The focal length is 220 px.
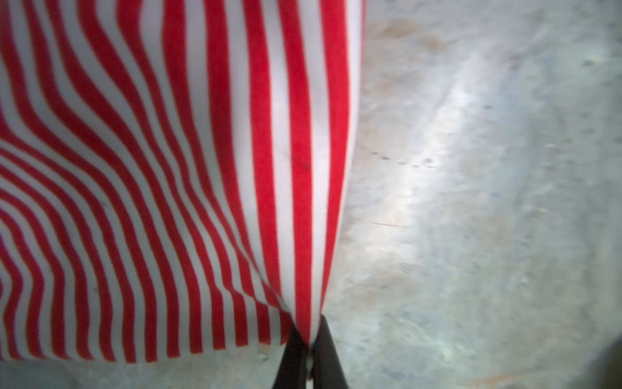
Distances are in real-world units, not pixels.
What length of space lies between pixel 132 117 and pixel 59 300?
95 millimetres

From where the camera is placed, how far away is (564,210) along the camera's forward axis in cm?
9.0

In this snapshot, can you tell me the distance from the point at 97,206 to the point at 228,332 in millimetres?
76

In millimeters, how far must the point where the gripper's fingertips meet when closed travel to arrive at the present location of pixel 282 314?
13

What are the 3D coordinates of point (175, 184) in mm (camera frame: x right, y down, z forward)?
(-50, -5, 83)

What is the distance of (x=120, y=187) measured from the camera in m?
0.085

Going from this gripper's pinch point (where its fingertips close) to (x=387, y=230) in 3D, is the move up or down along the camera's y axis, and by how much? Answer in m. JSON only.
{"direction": "up", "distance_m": 0.038}

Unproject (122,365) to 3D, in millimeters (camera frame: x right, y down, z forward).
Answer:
(-101, 85, 119)

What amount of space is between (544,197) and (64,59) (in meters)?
0.177

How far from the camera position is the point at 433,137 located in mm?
82

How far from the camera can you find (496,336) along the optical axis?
110mm

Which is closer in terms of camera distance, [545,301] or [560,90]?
[560,90]

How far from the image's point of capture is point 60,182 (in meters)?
0.085

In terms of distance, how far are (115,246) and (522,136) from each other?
0.560 feet

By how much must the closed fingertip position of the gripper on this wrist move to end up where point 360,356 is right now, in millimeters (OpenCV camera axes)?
(29, 28, 22)

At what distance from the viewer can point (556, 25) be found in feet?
0.233

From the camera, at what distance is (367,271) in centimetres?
10.0

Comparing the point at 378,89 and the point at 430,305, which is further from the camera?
the point at 430,305

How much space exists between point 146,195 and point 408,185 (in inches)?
4.10

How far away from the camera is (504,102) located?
7.8 cm

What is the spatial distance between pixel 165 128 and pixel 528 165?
135 millimetres

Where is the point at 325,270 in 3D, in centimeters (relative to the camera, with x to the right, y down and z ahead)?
(0.7, 2.6, 8.5)

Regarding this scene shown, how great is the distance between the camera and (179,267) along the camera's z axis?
98 mm

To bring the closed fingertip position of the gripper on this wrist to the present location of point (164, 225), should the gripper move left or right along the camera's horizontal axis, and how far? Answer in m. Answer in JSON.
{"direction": "left", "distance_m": 0.059}

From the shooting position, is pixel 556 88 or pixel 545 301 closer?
pixel 556 88
